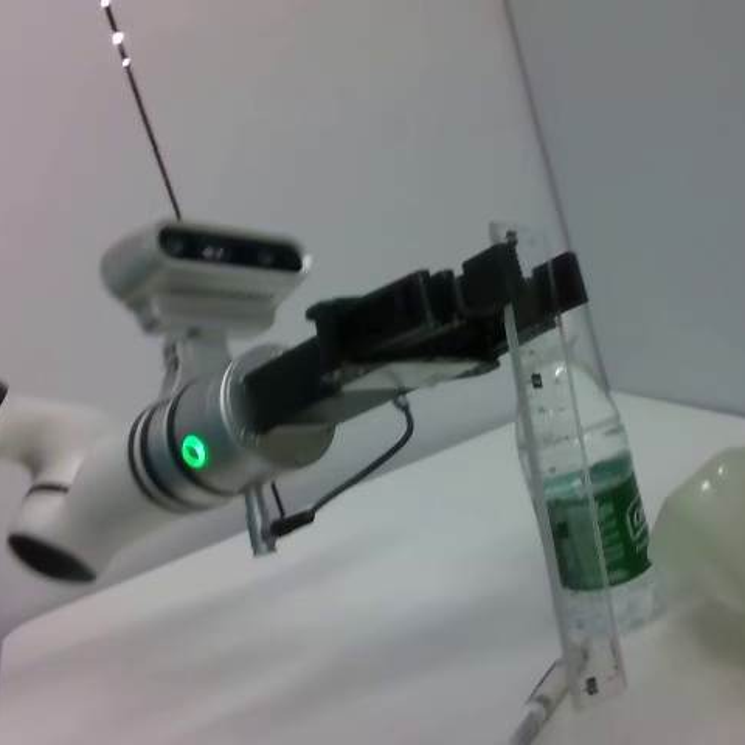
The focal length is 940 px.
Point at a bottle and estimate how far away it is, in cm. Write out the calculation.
Position in the image: (635, 598)
Edges: (545, 493), (634, 475)
Apparent size = √((634 - 545)² + (493 - 475)²) = 91 px
True size ≈ 4.9 cm
Distance = focal length × true size / apparent size = 940 × 4.9 / 91 = 50.6 cm
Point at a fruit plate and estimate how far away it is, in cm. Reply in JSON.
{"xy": [719, 539], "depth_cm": 52.5}
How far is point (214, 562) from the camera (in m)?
0.80
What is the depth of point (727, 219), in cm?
72.6
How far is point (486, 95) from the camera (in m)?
0.91
